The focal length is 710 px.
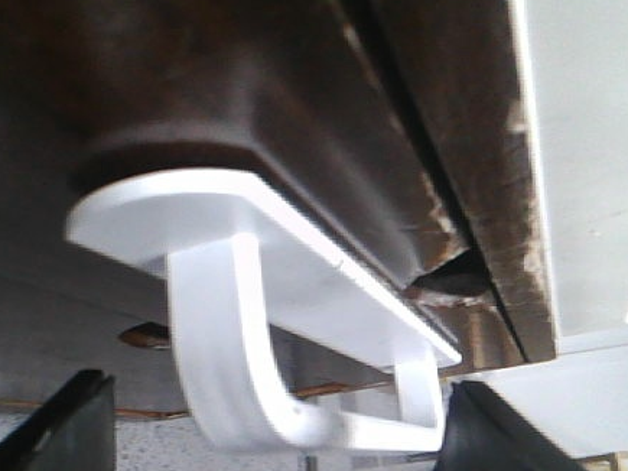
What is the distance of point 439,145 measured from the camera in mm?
99

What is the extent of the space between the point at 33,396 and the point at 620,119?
22.3cm

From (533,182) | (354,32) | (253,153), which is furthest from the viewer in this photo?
(533,182)

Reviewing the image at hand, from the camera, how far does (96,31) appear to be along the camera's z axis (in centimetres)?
6.6

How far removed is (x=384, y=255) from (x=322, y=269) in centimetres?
1.9

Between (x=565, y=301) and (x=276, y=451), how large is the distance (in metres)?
0.158

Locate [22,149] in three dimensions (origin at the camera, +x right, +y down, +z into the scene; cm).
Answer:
(-3.5, -1.0, 8.5)

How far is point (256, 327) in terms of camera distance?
11.0 cm

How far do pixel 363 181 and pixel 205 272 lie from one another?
0.028m

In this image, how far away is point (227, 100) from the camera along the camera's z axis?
0.266 ft

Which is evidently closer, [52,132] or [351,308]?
[52,132]

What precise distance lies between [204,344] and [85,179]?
3.1 centimetres

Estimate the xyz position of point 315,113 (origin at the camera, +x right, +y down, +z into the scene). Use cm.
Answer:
(0.0, -1.5, 8.7)

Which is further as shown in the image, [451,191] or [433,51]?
[451,191]

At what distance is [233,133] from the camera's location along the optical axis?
8.8 centimetres

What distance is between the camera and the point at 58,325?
6.67 inches

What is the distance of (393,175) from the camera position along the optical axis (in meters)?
0.108

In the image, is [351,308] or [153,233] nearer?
[153,233]

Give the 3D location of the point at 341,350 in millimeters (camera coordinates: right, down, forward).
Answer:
(8, 34, 215)

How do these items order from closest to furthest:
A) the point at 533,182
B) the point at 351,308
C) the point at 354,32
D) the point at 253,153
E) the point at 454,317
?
1. the point at 354,32
2. the point at 253,153
3. the point at 533,182
4. the point at 351,308
5. the point at 454,317

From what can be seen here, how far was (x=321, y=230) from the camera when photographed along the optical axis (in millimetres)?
124

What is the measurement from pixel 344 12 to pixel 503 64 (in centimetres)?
2.3

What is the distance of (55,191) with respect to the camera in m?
0.098
